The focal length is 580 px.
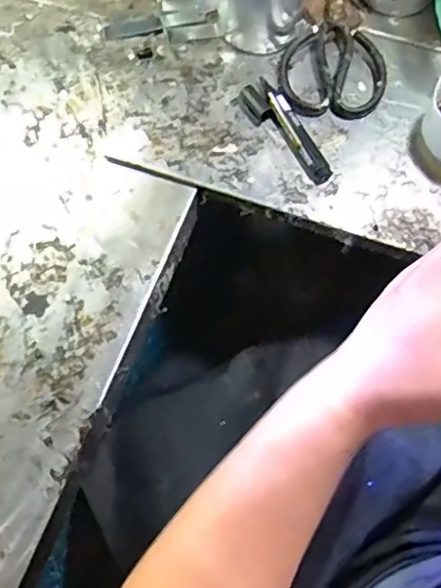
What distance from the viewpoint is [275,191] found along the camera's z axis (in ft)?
1.756

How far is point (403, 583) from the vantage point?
1.586ft

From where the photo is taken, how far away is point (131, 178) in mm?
553

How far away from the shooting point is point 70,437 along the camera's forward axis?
467mm

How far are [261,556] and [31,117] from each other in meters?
0.472

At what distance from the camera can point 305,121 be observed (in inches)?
22.04

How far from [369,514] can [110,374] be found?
0.266 m

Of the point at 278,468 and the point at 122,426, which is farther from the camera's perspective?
the point at 122,426

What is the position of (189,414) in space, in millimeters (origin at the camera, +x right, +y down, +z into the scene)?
(-34, 138, 663)

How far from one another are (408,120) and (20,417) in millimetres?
450

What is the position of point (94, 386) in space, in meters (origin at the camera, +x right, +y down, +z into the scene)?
(-0.103, 0.076, 0.482)

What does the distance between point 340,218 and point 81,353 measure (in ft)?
0.848

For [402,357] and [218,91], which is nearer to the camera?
[402,357]

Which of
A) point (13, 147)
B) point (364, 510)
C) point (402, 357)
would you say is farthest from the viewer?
point (13, 147)

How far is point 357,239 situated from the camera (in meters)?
0.526

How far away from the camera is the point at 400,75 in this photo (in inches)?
23.10

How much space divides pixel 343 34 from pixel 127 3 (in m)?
0.238

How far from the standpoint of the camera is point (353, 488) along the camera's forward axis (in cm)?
52.3

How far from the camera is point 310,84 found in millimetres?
577

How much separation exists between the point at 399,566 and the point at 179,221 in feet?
1.214

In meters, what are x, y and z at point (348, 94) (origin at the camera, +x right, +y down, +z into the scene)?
(0.130, -0.202, 0.579)

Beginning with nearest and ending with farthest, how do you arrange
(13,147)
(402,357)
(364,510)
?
(402,357) → (364,510) → (13,147)

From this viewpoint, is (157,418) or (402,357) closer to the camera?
(402,357)
